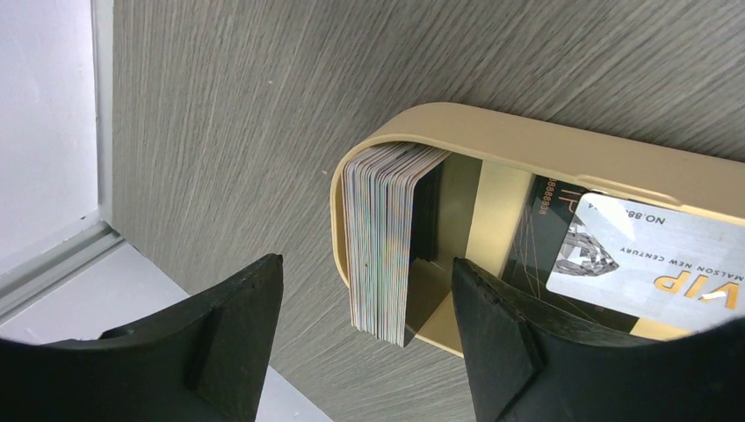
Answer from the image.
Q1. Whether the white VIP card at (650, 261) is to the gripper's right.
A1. yes

